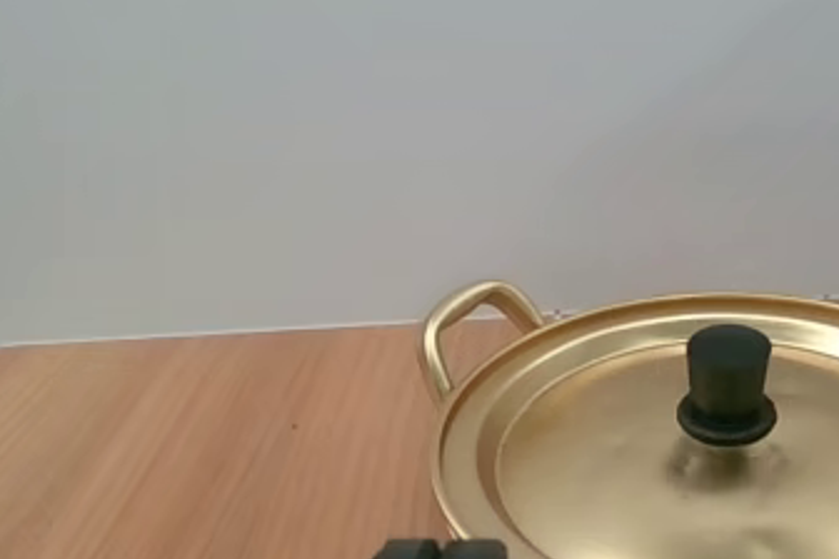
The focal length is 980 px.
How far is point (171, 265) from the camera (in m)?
0.498
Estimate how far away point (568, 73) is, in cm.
44.6
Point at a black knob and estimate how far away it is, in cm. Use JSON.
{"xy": [727, 388], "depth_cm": 25.9}
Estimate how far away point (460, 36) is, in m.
0.438
